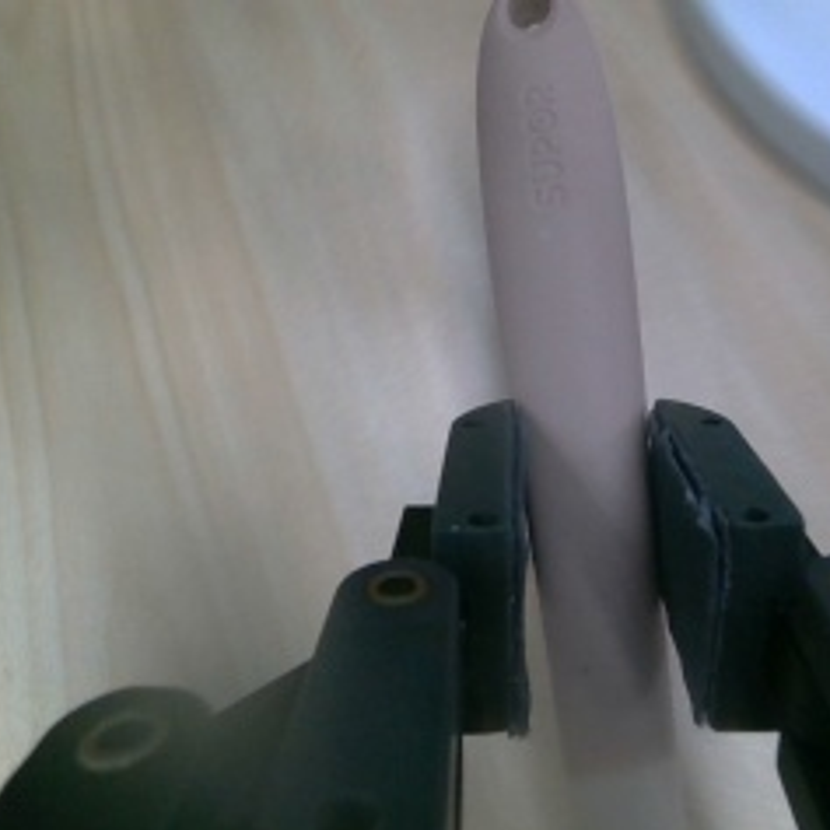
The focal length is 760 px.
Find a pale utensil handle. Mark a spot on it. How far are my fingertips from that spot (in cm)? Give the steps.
Where the fingertips would meet: pixel (576, 477), depth ≈ 11.2 cm
Pale utensil handle: pixel (572, 316), depth ≈ 9.5 cm
Ahead = object depth - fingertip depth = 9.5 - 11.2 = -1.7 cm
Right of the fingertips ≈ -0.2 cm
Down from the fingertips ≈ -2.1 cm
Straight-line distance = √(ahead² + right² + down²) = √((-1.7)² + (-0.2)² + (-2.1)²) = 2.7 cm
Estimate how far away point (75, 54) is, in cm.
18.1
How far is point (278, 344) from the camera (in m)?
0.146
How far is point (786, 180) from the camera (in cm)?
15.9
